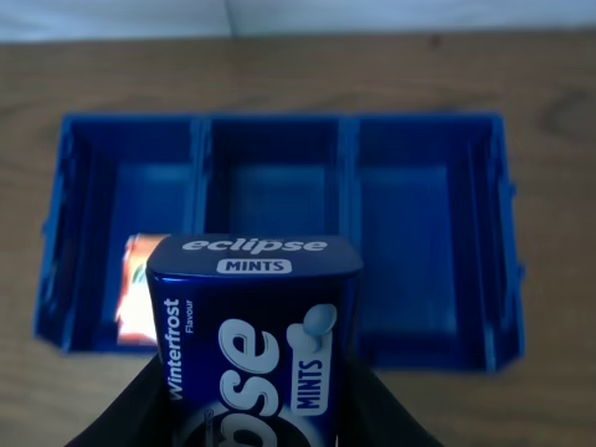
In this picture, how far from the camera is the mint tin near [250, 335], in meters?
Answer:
about 0.061 meters
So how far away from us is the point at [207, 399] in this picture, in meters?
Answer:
about 0.066 meters
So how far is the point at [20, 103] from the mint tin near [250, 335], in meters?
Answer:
about 0.410 meters
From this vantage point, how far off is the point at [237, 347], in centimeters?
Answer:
about 6.2 centimeters
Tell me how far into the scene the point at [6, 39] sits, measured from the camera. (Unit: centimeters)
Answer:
about 36.7 centimeters
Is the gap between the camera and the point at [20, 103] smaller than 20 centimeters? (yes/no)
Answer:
no
